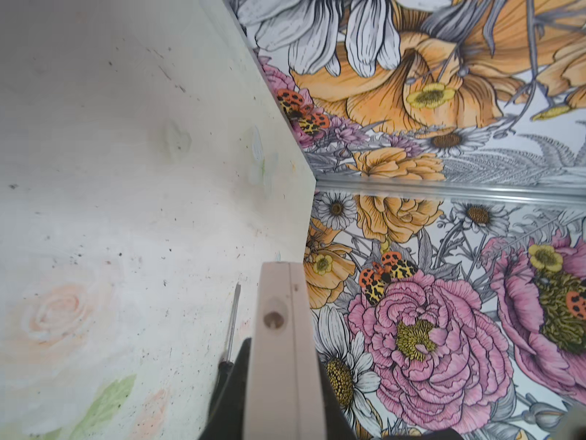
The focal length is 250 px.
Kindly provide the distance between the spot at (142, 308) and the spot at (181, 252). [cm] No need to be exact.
6 cm
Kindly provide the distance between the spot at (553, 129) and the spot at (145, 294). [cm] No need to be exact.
65 cm
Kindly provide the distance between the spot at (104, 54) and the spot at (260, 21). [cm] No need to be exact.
23 cm
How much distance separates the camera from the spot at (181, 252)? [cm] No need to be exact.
25 cm
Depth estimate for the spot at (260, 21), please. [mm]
324 mm
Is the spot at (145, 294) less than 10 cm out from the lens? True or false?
false
